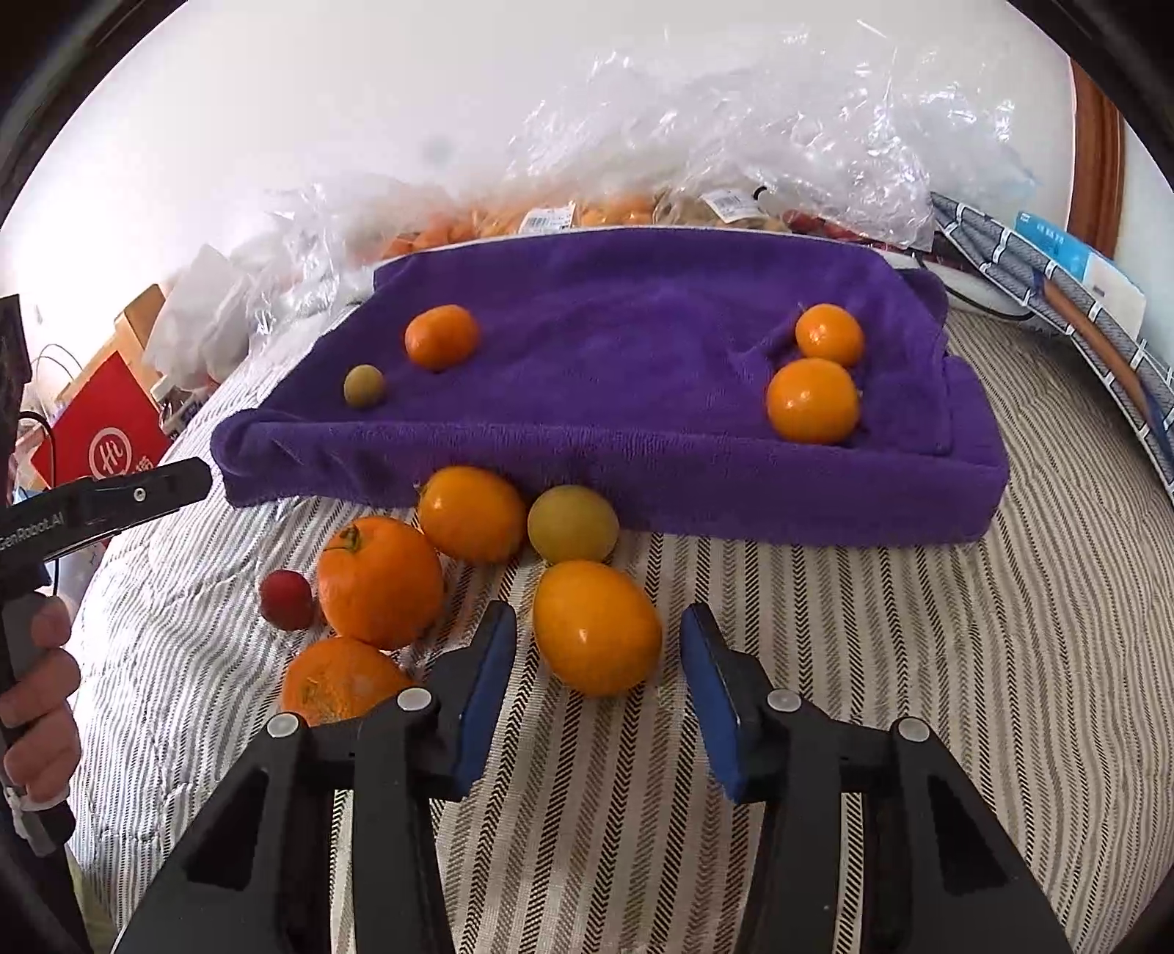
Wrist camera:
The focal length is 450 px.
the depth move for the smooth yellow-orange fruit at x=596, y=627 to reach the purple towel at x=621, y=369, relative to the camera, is farther
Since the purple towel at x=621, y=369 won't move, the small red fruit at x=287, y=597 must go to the right in the image to meet it.
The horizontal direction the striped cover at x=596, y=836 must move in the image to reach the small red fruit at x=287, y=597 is left.
